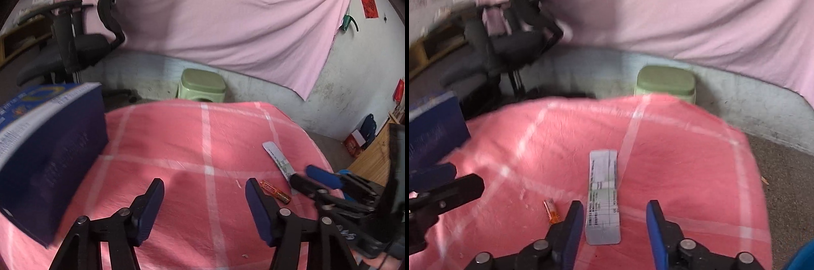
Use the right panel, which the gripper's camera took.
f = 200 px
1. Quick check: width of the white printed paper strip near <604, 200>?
21 mm
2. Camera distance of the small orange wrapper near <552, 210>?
136 mm
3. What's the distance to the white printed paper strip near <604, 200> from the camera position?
137 mm
